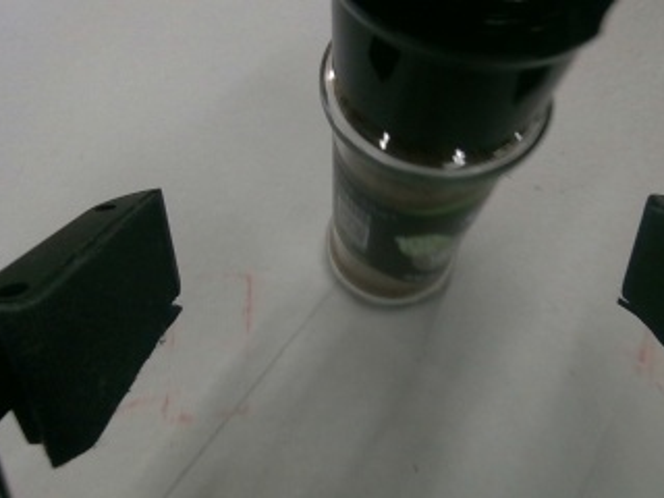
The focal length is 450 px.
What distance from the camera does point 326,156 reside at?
161mm

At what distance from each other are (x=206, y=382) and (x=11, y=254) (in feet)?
0.246

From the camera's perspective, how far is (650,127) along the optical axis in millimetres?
168

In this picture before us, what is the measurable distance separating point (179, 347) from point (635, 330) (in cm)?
14.0

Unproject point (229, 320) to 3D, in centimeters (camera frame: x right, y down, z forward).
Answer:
(-3.0, 2.1, 13.7)

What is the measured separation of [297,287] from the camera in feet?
0.462

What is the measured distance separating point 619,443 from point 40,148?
0.681 feet

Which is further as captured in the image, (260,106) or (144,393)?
(260,106)

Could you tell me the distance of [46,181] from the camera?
0.158m

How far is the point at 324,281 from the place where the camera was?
0.466 feet

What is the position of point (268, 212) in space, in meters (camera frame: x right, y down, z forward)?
(-0.021, -0.012, 0.152)

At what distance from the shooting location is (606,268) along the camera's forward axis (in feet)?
0.468

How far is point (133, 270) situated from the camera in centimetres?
7.7

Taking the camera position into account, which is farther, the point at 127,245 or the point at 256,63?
the point at 256,63

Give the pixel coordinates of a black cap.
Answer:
(449, 84)

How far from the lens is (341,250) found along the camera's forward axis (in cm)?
12.7

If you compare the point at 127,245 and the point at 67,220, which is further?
the point at 67,220

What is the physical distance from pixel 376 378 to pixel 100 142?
0.412ft
